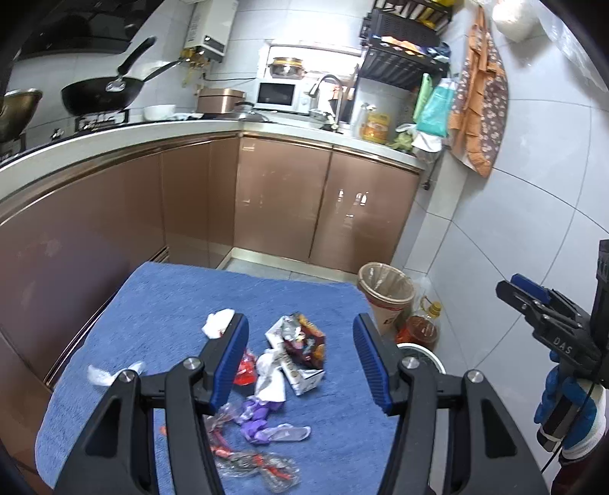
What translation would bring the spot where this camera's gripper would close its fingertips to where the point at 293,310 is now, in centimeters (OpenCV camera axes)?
(-1.6, 7.8, 35.3)

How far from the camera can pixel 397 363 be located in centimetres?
7.8

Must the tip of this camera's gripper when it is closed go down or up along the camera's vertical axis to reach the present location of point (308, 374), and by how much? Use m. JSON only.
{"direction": "down", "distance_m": 0.134}

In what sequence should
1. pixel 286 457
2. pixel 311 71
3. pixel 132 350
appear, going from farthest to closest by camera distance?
pixel 311 71 → pixel 132 350 → pixel 286 457

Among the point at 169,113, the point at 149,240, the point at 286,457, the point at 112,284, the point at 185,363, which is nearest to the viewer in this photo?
the point at 185,363

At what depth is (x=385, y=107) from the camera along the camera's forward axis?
1.28 metres

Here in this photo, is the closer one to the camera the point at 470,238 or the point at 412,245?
the point at 470,238

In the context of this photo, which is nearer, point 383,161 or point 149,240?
point 149,240

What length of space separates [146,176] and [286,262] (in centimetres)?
95.2

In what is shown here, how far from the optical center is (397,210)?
1.10m

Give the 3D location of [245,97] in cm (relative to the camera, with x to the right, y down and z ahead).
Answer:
(-37.5, -106.5, 126.9)

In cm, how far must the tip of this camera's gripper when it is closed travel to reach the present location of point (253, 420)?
22.9

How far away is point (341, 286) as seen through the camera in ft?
1.89

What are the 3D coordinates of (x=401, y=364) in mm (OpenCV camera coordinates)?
(37, 40, 75)

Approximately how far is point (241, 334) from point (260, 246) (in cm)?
123.8

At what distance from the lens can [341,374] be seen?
0.36m

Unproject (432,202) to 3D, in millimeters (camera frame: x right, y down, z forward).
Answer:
(563, -233, 875)

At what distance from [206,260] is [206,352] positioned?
1.02 metres

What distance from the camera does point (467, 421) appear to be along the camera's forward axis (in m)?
0.04

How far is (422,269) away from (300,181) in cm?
74.0

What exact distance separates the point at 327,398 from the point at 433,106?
102.0cm

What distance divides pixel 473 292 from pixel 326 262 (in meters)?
0.81

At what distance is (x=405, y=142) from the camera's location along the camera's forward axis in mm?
1048

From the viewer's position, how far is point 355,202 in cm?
111.5

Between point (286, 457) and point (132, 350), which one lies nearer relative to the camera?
point (286, 457)

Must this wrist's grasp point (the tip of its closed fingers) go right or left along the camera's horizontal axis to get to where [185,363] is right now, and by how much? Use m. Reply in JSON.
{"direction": "left", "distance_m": 0.043}

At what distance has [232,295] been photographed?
486 mm
